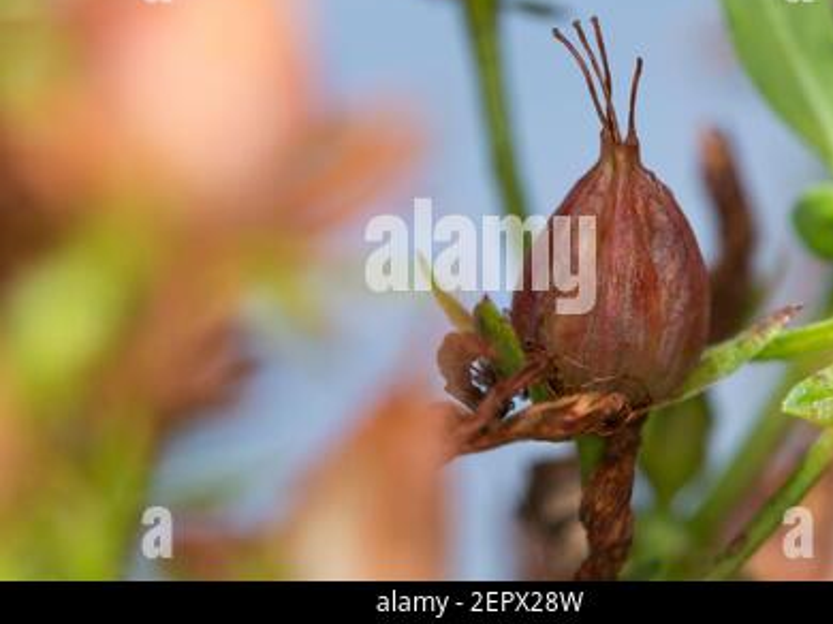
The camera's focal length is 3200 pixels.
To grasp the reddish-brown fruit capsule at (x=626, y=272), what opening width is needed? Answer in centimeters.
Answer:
0.7 cm.
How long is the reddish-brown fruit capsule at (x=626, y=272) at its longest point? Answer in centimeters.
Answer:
1.5 cm.
